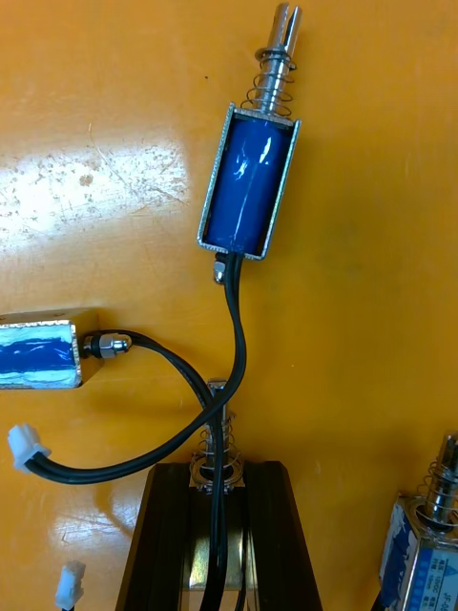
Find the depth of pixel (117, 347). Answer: 8.8 cm
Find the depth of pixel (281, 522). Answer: 7.8 cm
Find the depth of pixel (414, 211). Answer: 9.0 cm
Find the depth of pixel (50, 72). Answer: 8.7 cm
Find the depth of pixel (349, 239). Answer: 9.2 cm
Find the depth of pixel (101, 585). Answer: 11.0 cm
